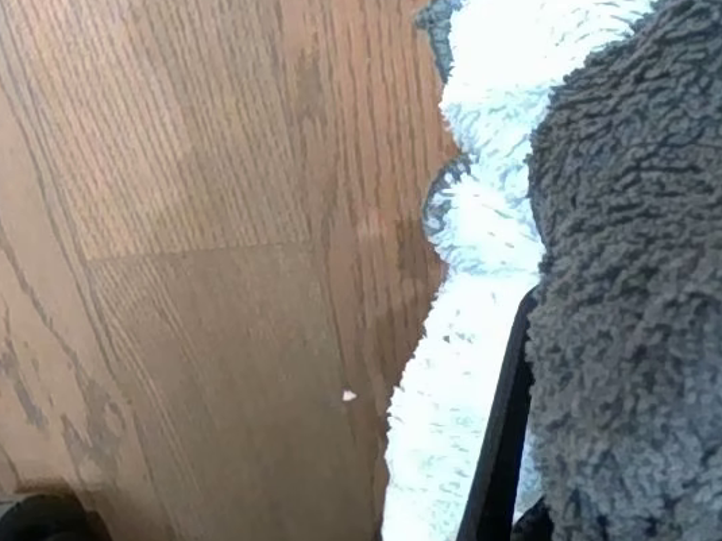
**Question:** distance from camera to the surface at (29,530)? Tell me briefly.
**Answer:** In camera coordinates, the surface at (29,530) has a depth of 50.4 cm.

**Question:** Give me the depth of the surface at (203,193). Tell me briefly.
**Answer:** The range from the camera to the surface at (203,193) is 46.5 cm.

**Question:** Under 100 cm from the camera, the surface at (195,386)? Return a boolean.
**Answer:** true

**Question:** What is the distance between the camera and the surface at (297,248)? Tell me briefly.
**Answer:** The range from the camera to the surface at (297,248) is 46.5 cm.

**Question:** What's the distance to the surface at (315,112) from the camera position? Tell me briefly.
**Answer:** Relative to the camera, the surface at (315,112) sits at a depth of 44.0 cm.

